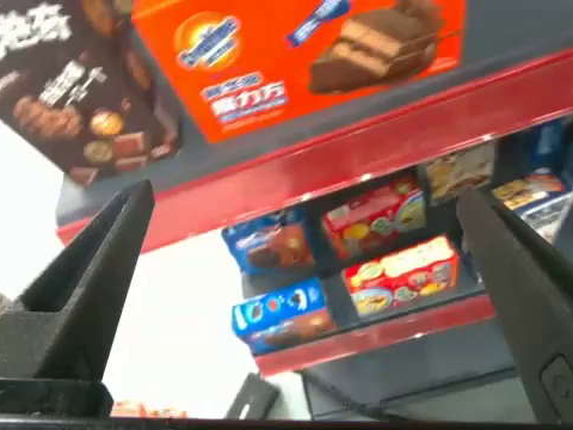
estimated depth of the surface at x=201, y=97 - 0.248 meters.
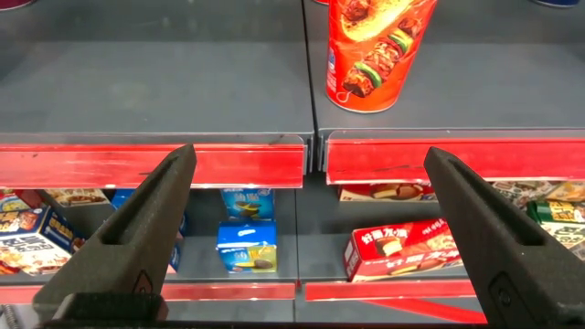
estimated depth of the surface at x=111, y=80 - 0.288 meters.
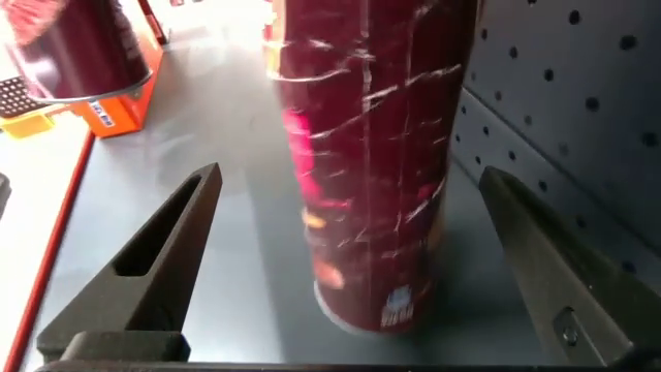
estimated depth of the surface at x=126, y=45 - 0.203 meters.
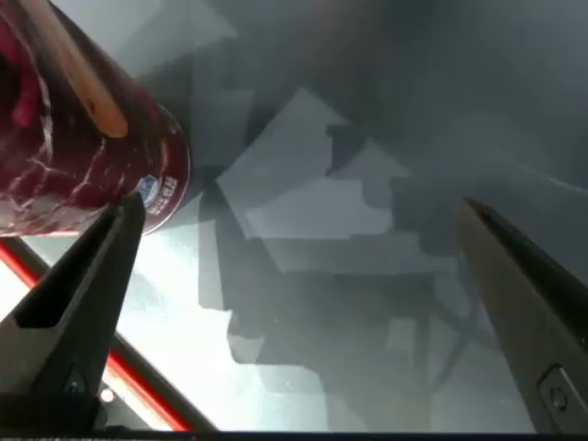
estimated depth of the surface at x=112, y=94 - 0.110 meters.
